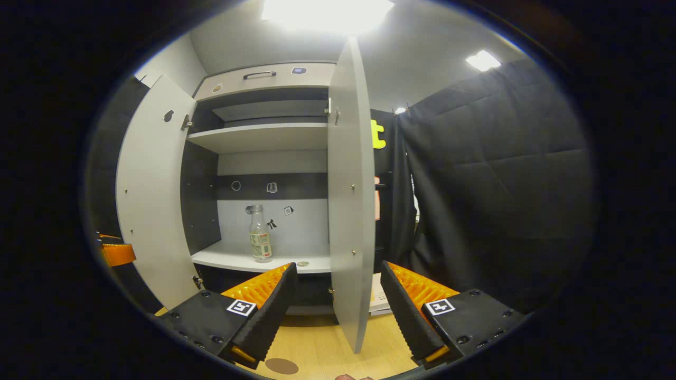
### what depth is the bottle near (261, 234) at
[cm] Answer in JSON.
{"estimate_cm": 38.0}

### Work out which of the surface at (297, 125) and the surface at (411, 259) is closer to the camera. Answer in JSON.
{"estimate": "surface at (297, 125)"}

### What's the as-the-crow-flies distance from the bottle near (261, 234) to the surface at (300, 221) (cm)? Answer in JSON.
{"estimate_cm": 23.4}

